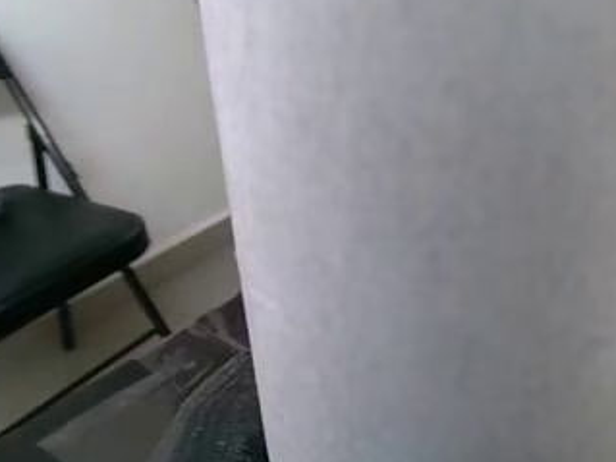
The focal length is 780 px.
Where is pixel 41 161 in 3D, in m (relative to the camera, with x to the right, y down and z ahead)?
(-0.413, -0.106, 1.265)

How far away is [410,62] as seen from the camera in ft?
0.17

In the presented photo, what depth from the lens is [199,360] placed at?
0.29 meters

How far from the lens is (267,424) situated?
66mm

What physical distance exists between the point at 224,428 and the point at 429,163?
0.03 metres

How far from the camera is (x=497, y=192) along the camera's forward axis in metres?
0.05

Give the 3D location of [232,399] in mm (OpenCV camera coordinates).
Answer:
(-7, 16, 76)

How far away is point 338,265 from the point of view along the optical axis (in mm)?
55

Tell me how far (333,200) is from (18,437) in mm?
244

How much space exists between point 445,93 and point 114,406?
0.809 ft

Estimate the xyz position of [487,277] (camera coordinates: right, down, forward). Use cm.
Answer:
(1.2, 0.3, 5.2)

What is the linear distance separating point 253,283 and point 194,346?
0.808ft

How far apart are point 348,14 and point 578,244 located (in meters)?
0.02

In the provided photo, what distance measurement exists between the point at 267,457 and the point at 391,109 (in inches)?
1.35

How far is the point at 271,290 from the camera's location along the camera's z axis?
5.9 cm

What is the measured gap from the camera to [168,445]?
7.3 cm

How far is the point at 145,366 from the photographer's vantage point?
0.29 m

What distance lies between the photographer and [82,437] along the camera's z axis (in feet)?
0.86
